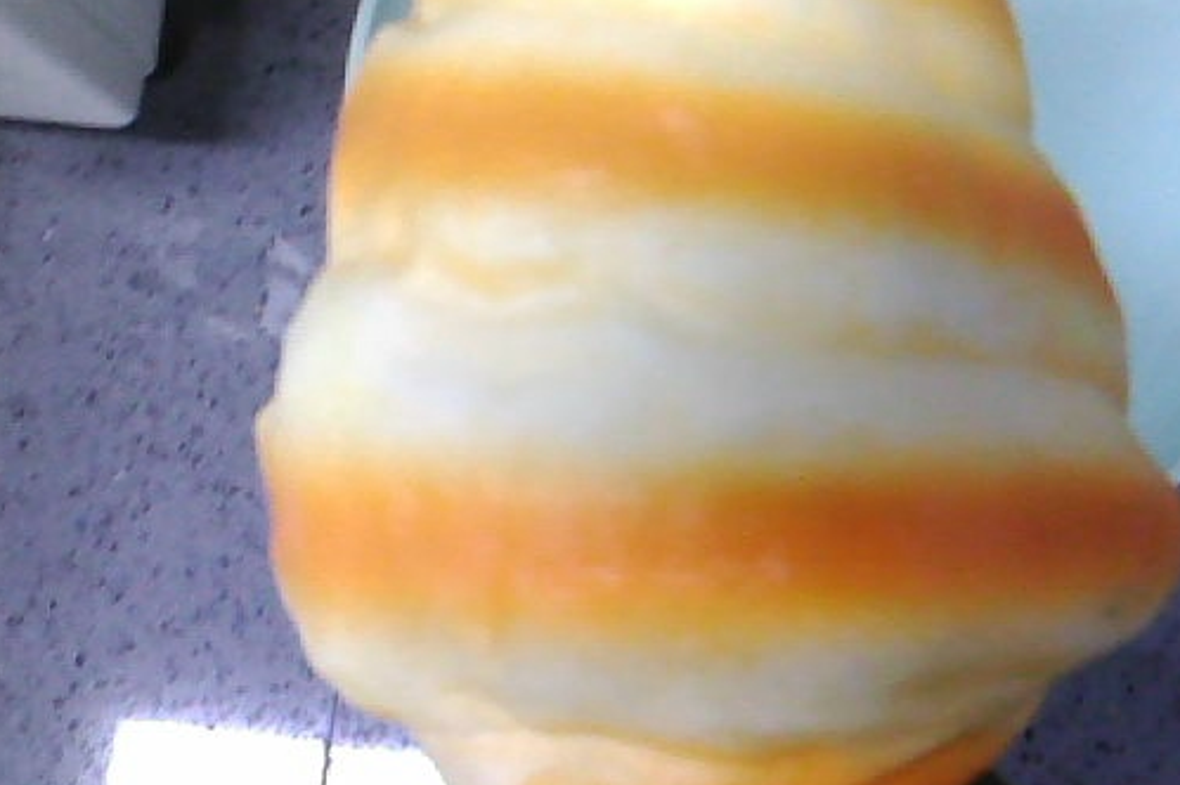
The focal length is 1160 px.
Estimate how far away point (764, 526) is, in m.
0.08
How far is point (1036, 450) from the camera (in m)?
0.08
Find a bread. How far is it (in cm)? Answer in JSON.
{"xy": [712, 478], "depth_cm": 7.7}
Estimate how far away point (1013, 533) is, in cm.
8.1
